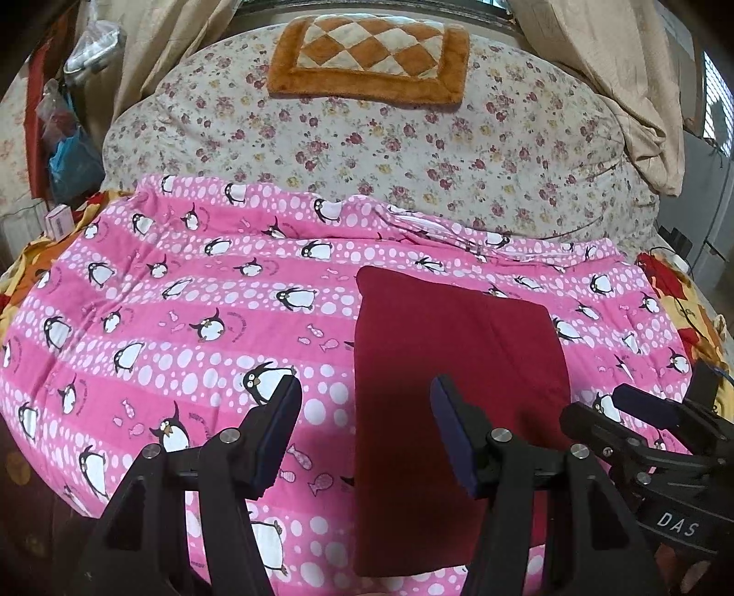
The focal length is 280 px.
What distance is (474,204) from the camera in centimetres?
48.9

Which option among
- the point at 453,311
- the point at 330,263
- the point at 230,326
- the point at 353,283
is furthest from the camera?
the point at 330,263

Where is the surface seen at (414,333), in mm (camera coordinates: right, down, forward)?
(40, 22, 233)

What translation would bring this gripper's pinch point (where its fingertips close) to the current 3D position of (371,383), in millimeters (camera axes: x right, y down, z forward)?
(3, 21, 73)

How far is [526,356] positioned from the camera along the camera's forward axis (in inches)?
8.45

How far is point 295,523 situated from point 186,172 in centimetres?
65.3

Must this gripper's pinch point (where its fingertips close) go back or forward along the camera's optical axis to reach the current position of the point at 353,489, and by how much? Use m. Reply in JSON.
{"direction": "forward", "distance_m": 0.056}

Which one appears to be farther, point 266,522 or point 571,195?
point 571,195

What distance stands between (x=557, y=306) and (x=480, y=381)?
29.7 cm

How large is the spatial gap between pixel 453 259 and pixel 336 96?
39.5 centimetres

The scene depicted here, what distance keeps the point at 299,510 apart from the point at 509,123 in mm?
708

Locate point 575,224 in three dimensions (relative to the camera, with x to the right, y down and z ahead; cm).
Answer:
(46.6, -18.6, 48.3)

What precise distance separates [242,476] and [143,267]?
0.50 meters

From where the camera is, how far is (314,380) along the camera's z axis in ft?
0.84

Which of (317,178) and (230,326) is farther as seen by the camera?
(317,178)

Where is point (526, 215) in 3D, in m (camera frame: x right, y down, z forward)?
(0.328, -0.189, 0.491)

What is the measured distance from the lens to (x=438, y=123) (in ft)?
1.53

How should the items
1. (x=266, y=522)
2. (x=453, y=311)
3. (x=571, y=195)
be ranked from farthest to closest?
(x=571, y=195)
(x=453, y=311)
(x=266, y=522)

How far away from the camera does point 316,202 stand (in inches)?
17.94

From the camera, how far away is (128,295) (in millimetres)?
338

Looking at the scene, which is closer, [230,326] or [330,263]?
[230,326]

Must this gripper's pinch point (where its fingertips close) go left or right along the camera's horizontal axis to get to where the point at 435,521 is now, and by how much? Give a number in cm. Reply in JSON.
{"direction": "right", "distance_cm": 4.2}

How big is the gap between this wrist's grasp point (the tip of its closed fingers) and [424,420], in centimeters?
7.9

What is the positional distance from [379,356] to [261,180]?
1.475 ft

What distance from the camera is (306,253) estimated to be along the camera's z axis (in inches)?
18.54

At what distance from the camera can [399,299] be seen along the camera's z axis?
0.26 metres

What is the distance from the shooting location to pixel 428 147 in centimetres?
49.3
